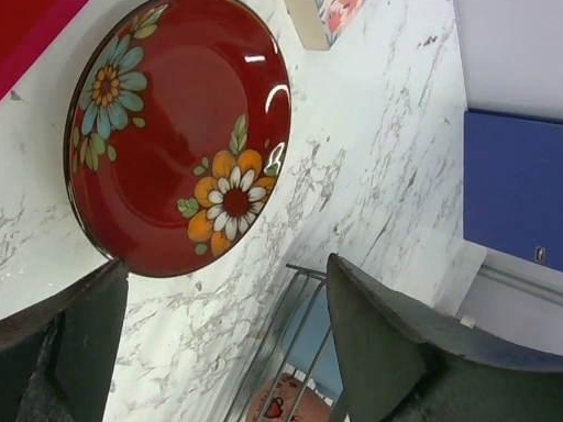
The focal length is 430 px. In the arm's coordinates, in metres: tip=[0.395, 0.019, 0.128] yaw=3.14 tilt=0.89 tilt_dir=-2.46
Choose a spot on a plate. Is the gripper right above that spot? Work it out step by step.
Plate: at (178, 123)
Going straight down, the gripper lands at: (97, 202)
Gap right in the image ≈ 0.058 m
Gap up in the image ≈ 0.031 m
Image right, in the arm's axes = (cos(yaw), sin(yaw)) = (cos(3.14), sin(3.14)) = (-1.000, 0.002)
Image up, in the arm's axes = (-sin(yaw), cos(yaw)) = (-0.002, -1.000)
Move = gap right · image right + gap up · image up = 0.058 · (-1.000, 0.002) + 0.031 · (-0.002, -1.000) = (-0.058, -0.031) m
Goal = tip + move = (0.395, 0.019) + (-0.058, -0.031) = (0.337, -0.012) m
Length of the move = √((-0.058)² + (-0.031)²) = 0.066 m
Lined up (within 0.02 m)? 0.066 ≥ 0.02, so no
